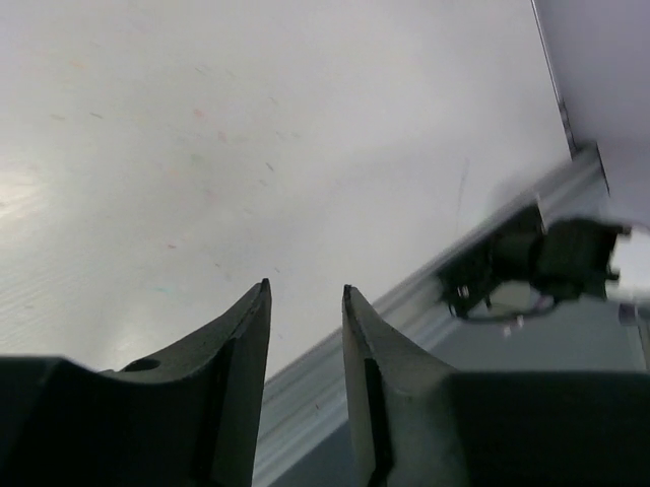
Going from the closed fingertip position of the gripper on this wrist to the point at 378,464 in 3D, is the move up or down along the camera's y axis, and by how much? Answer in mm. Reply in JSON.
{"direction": "down", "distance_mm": 20}

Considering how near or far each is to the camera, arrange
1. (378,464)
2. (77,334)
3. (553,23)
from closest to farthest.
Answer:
(378,464), (77,334), (553,23)

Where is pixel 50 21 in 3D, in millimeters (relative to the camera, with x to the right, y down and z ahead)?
(-202, -166, 290)

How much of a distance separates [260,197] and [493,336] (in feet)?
1.231

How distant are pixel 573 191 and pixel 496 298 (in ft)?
0.777

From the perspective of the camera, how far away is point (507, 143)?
54.0cm

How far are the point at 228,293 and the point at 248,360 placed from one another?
0.262 meters

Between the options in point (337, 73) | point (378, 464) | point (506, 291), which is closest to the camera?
point (378, 464)

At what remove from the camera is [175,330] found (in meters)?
0.341

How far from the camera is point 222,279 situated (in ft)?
1.180

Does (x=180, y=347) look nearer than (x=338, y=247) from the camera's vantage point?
Yes

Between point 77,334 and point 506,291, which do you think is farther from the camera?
point 506,291

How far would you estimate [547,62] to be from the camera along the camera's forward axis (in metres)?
0.583

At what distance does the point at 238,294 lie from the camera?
367 millimetres

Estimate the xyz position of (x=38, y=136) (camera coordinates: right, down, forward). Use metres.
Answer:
(-0.210, -0.081, 0.289)

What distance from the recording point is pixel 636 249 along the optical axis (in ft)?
1.213

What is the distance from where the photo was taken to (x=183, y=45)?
33.5cm

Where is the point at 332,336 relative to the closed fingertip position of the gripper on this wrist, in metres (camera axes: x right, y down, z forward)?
(0.015, 0.077, 0.267)

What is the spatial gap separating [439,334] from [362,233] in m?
0.167

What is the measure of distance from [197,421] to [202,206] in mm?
301

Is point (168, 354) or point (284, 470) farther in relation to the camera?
point (284, 470)

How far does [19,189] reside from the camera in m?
0.286

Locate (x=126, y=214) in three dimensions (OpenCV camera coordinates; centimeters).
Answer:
(-15.9, -2.6, 32.0)

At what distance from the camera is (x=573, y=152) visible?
0.624m

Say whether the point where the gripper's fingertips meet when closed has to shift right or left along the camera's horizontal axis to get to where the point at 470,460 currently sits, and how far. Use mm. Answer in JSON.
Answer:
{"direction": "right", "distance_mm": 19}

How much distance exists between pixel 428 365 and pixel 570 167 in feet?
2.152

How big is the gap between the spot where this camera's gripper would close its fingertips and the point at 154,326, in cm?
23.4
